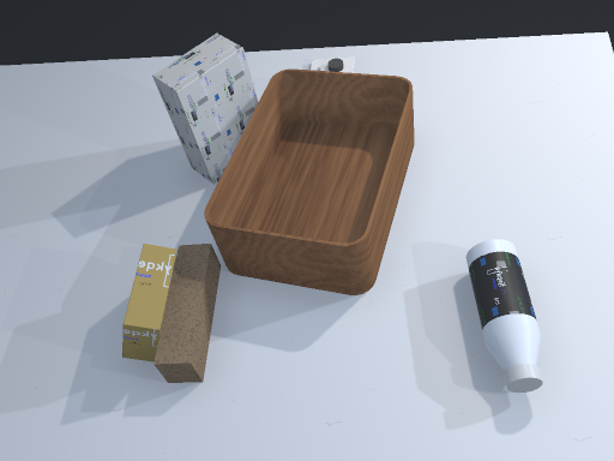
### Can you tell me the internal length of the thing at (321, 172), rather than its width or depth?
Around 242 mm.

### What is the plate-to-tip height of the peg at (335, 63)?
Around 8 mm.

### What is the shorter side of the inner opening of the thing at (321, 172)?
Around 166 mm.

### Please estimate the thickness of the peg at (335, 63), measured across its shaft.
Around 22 mm.

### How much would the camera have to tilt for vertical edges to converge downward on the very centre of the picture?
Around 39 deg.

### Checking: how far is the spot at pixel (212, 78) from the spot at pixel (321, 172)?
Around 171 mm.

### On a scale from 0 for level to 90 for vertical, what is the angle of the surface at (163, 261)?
Around 23 deg.

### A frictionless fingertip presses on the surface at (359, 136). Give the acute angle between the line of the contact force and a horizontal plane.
Around 90 deg.

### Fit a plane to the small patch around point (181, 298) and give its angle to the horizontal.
Around 0 deg.

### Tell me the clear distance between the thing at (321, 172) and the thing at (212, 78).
Around 12 mm.

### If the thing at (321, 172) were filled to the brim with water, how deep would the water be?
Around 83 mm.

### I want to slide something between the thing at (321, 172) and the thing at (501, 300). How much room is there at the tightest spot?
Around 88 mm.

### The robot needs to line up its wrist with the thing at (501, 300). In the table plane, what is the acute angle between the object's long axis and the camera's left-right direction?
Around 88 deg.

